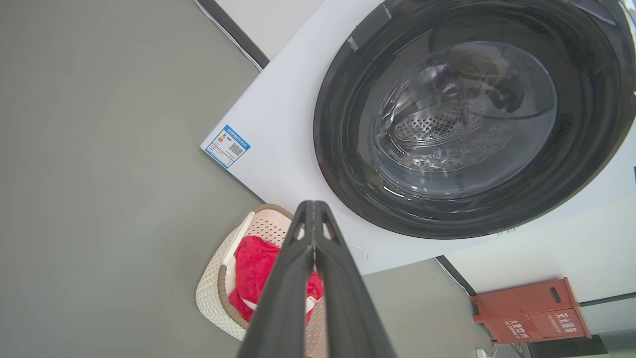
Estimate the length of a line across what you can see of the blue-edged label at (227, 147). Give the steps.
Actual size: about 6.9 cm
Edge pixels: (215, 137), (238, 157)
Size in the image = sqrt((238 - 215)^2 + (157 - 137)^2) = 30 px
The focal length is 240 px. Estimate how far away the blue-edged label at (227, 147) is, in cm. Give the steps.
Distance from the camera = focal length * actual size / size in the image = 240 * 6.9 / 30 = 55.2 cm
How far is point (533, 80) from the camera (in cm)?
35.9
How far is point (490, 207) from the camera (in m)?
0.481
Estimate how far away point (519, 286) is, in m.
1.283
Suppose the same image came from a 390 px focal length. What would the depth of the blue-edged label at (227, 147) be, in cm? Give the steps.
Distance from the camera = focal length * actual size / size in the image = 390 * 6.9 / 30 = 89.7 cm
